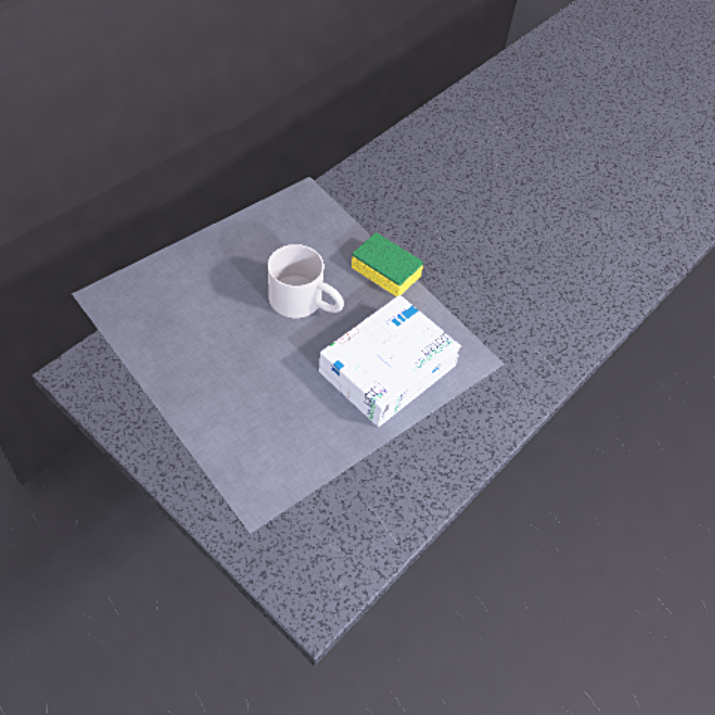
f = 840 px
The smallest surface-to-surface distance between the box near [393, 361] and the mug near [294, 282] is 3.9 cm.
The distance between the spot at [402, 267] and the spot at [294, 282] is 15.2 cm.
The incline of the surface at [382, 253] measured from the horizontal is 0°.
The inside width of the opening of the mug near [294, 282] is 7.1 cm.
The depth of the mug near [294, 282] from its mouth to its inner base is 6.2 cm.
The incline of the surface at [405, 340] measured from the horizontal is 0°.
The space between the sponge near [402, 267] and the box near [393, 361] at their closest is 3.1 cm.
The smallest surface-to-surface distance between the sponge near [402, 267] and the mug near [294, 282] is 6.0 cm.
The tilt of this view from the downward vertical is 35°.
